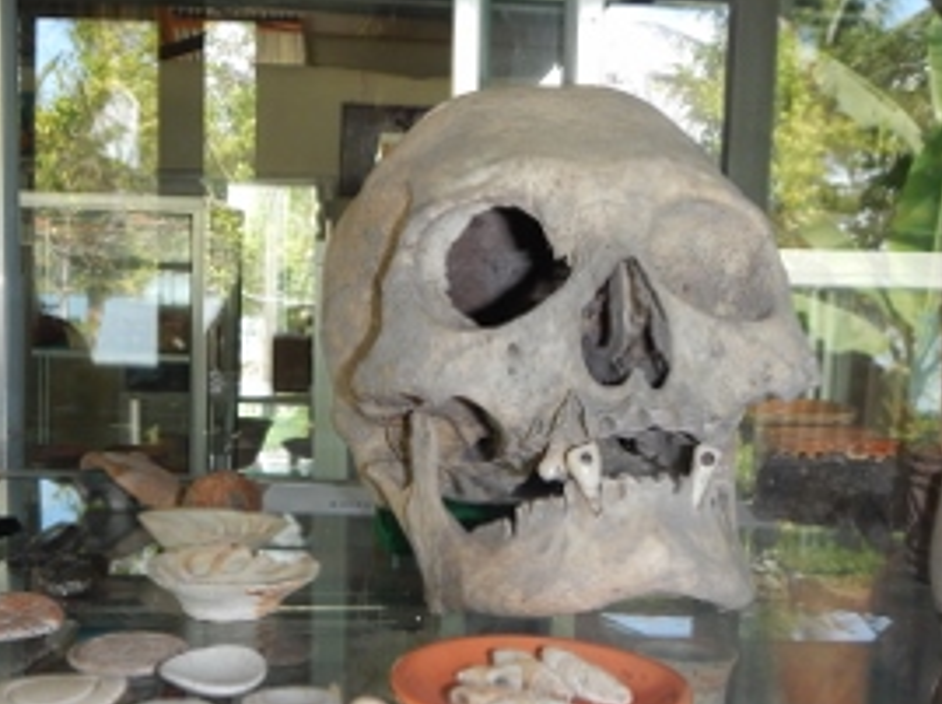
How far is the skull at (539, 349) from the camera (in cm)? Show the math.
Edges: (567, 86), (567, 612)
Physical size ≈ 18.3 cm
Size in the image = 612 − 86 = 526 px
Focal length ≈ 1130 px
Depth = focal length × physical size / size in the image = 1130 × 18.3 / 526 = 39.3 cm
